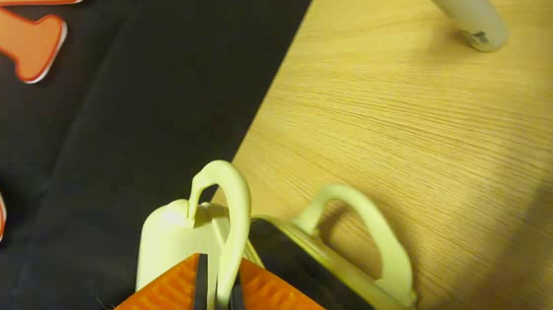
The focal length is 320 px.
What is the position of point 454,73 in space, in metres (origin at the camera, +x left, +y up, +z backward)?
(-0.087, 0.041, -0.129)

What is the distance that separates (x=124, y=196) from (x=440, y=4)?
0.28 metres

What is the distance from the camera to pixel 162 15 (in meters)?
0.22

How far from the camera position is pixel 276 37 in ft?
0.94

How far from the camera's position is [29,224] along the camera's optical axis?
0.21 m

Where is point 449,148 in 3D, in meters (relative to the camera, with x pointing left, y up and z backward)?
(-0.077, 0.002, -0.124)

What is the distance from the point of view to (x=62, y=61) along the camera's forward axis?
193mm

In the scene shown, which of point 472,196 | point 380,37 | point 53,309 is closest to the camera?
point 472,196

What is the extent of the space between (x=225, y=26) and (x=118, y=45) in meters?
0.10

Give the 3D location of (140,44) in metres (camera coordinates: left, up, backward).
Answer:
(0.107, 0.101, -0.222)

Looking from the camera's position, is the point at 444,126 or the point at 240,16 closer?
the point at 444,126

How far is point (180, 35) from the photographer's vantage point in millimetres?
238

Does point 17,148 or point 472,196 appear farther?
point 17,148

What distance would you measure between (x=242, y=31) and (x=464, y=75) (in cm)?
20.4

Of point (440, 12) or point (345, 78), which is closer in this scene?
point (440, 12)

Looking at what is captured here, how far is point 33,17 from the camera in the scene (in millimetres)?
168

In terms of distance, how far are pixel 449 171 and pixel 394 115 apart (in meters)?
0.05

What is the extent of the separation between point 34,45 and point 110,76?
7.1 centimetres

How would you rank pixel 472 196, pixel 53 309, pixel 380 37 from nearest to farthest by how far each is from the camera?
pixel 472 196 → pixel 380 37 → pixel 53 309

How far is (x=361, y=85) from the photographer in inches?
7.47

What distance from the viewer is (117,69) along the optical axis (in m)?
0.22

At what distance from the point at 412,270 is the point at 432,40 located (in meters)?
0.13

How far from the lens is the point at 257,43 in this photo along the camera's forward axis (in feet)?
0.91
